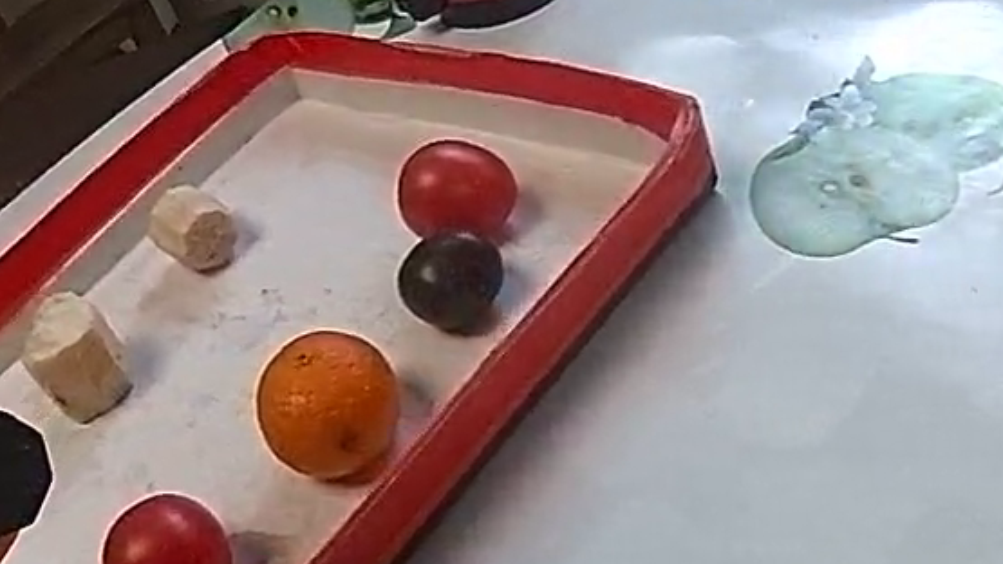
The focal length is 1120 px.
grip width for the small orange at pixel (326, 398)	1.4 inches
